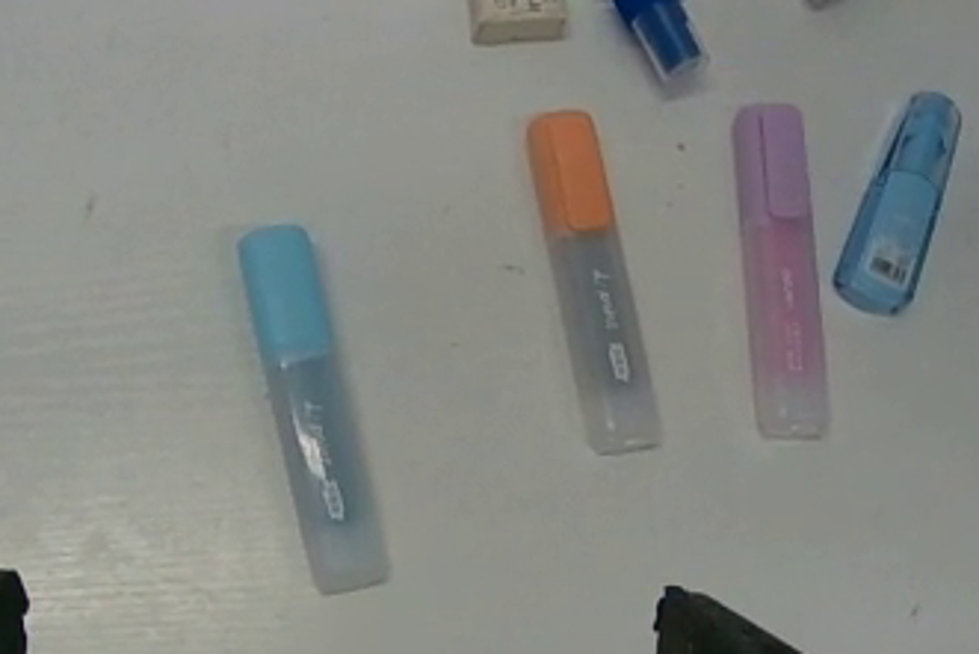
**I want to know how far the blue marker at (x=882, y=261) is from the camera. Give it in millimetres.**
395 mm

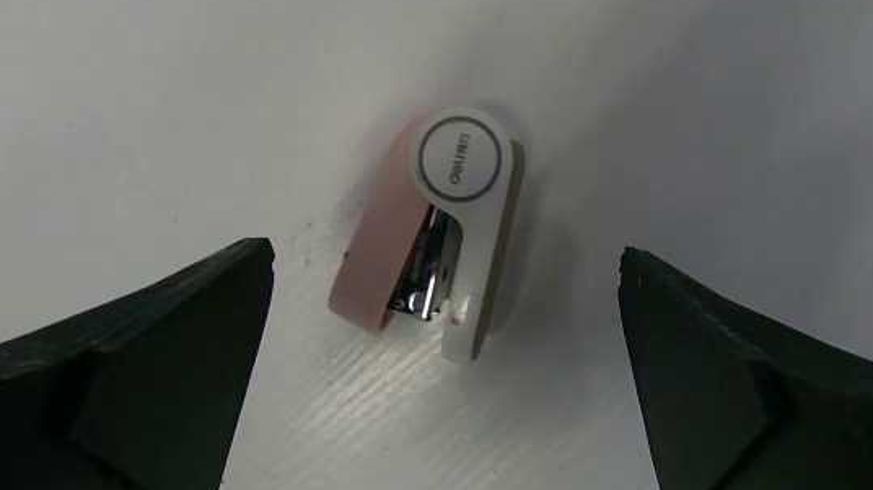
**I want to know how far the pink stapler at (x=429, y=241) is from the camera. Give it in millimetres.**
163 mm

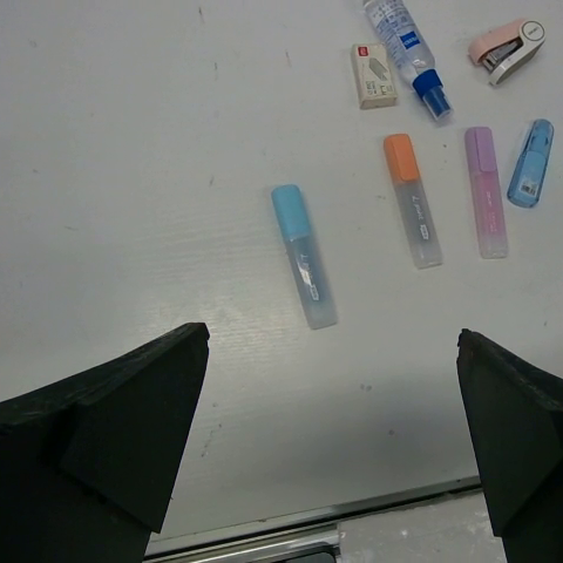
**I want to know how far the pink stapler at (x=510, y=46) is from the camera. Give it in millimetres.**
413 mm

